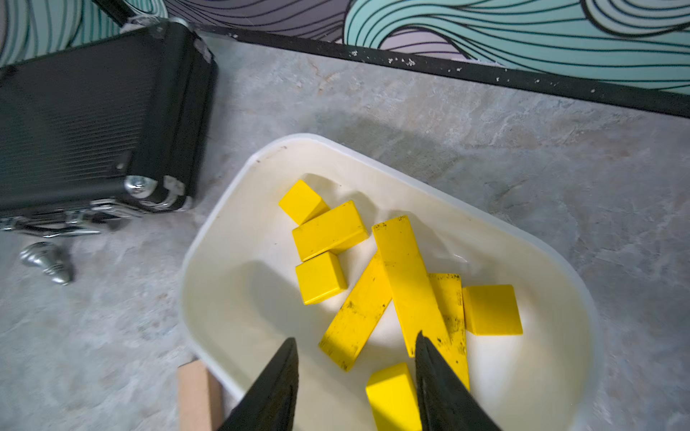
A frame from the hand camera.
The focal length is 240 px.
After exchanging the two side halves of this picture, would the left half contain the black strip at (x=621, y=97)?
yes
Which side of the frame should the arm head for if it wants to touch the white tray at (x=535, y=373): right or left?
right
